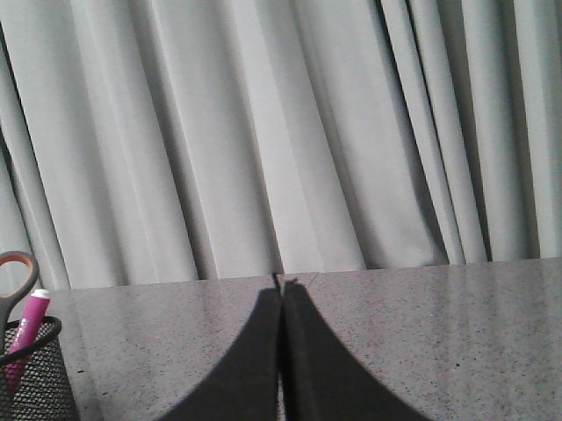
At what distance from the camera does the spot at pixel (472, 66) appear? 54.8 cm
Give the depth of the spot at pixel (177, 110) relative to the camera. 66.5 cm
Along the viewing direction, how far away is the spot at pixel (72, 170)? 75.9 cm
